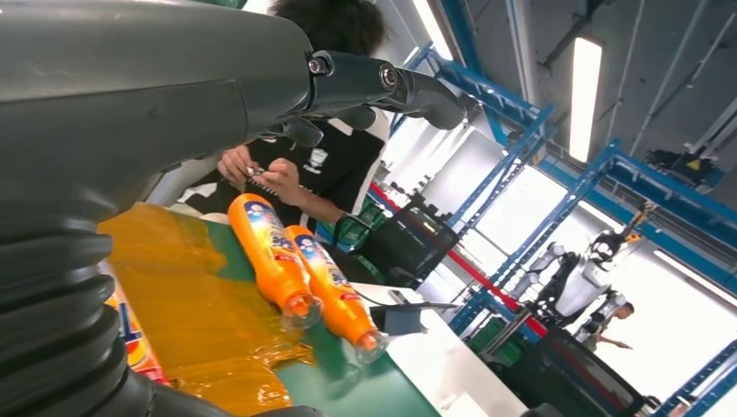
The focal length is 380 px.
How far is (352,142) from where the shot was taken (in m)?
1.11
